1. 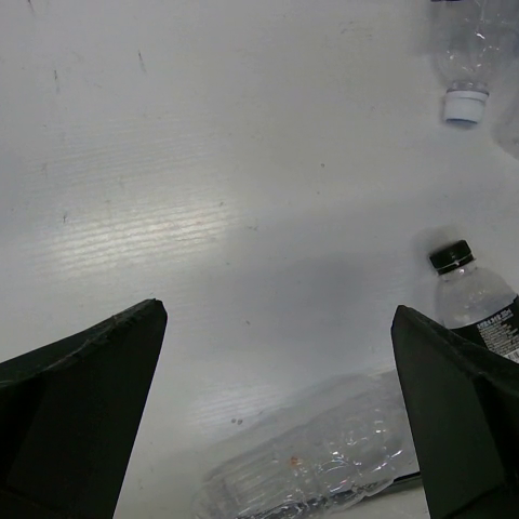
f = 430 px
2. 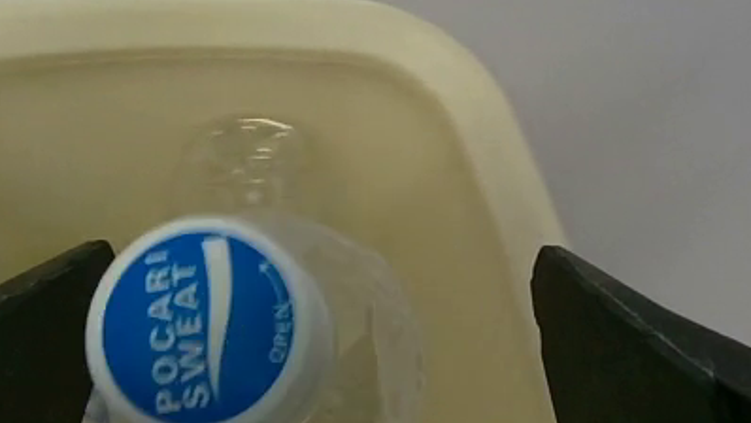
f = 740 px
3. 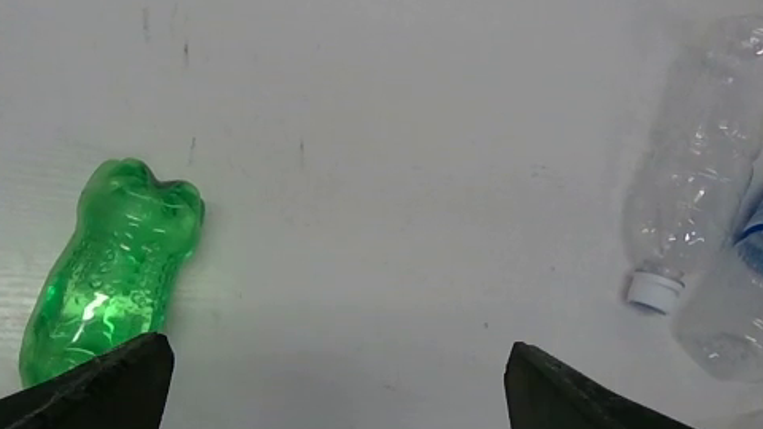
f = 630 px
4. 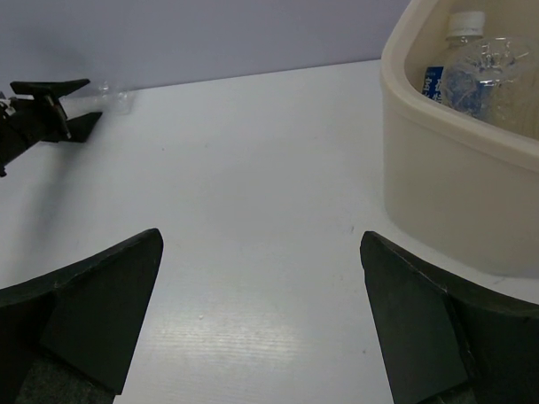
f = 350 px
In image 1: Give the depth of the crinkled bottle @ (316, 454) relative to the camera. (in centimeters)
about 36.0 centimetres
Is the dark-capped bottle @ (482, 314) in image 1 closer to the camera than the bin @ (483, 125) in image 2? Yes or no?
no
